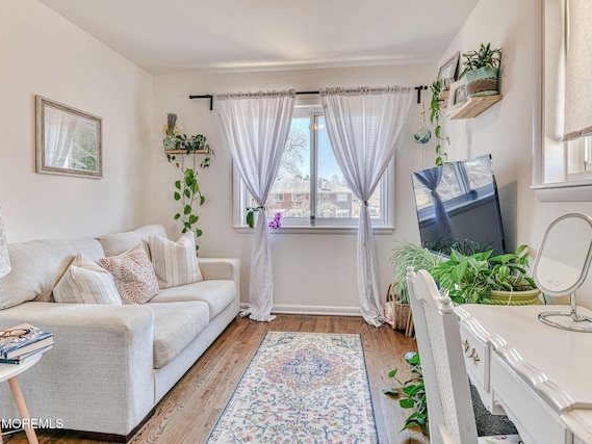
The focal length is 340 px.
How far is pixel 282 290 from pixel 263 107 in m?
1.93

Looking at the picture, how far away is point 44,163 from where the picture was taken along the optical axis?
2384mm

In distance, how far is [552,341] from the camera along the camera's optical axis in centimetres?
99

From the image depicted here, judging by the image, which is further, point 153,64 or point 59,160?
point 153,64

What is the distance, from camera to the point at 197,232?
3.70 metres

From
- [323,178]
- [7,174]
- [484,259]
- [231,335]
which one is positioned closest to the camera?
[484,259]

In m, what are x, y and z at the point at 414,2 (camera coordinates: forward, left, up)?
(2.42, -0.83, 1.54)

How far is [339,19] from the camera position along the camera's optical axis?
8.61 feet

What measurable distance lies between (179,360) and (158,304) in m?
0.48

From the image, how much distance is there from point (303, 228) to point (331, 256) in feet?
1.38

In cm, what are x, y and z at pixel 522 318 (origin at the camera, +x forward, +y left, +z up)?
(119, -78, -33)

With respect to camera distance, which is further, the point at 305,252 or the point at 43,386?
the point at 305,252

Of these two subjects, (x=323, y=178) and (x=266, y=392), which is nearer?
(x=266, y=392)

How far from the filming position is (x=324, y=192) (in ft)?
12.1

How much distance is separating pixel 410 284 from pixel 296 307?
2.74 m

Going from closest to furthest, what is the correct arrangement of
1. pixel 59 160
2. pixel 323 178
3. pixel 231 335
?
pixel 59 160, pixel 231 335, pixel 323 178

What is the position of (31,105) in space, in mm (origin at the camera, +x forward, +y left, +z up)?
(2294, 1772, 781)

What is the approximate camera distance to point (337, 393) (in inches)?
85.1

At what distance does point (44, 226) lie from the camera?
2.41 m

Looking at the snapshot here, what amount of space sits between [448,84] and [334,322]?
234 cm

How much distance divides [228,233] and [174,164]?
3.19ft

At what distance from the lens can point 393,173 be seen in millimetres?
3548

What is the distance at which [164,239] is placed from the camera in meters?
3.08
